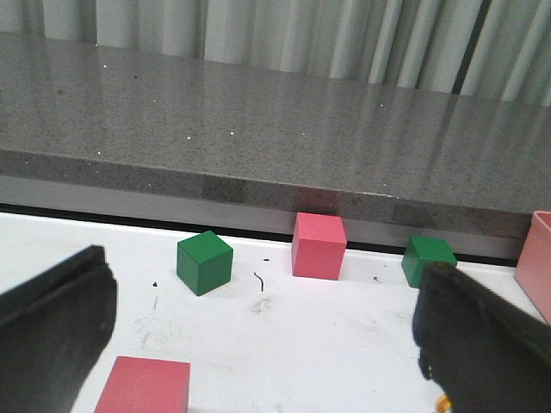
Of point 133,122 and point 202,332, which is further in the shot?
point 133,122

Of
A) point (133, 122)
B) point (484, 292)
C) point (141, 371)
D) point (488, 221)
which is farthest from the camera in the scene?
point (133, 122)

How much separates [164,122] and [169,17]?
1.558 feet

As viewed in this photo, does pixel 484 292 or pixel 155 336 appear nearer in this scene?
pixel 484 292

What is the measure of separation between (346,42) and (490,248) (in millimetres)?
664

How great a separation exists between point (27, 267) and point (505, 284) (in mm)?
609

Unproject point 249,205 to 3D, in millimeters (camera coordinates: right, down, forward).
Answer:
(-37, 24, 579)

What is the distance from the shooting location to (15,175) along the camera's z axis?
562mm

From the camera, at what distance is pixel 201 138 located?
654 millimetres

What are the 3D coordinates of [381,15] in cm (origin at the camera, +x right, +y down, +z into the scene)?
(26.4, -43.1, 106.4)

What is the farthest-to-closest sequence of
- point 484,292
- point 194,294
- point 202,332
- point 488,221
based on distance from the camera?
point 488,221 → point 194,294 → point 202,332 → point 484,292

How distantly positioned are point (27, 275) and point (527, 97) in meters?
1.228

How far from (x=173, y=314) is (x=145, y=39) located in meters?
0.853

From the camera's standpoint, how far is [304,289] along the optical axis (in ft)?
1.717

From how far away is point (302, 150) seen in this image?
66.5 cm

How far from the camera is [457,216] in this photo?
577 mm

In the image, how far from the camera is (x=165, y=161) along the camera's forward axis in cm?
56.9

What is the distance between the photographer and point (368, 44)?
1.108 metres

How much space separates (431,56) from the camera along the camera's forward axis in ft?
3.678

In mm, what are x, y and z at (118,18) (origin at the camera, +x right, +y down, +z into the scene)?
(-388, -415, 1046)

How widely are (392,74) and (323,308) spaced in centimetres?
82.5

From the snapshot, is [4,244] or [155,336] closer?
[155,336]

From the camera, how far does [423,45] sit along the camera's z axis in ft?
3.576
